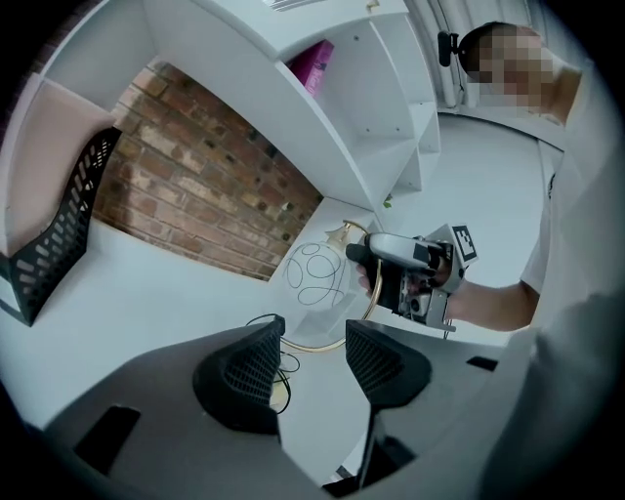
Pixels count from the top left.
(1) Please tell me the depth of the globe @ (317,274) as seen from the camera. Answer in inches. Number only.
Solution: 8.9
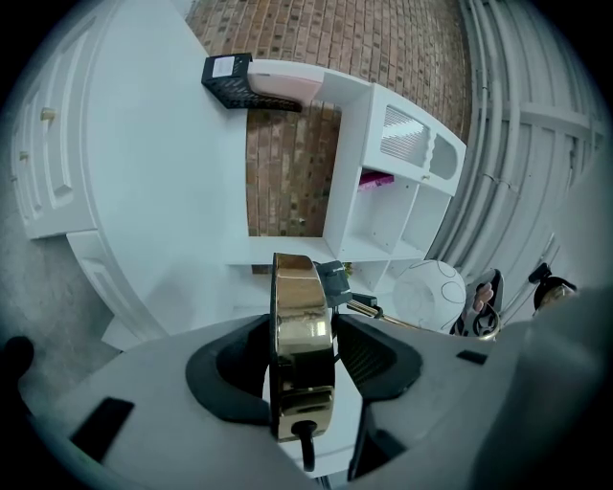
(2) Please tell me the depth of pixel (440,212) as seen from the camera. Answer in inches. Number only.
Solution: 26.9
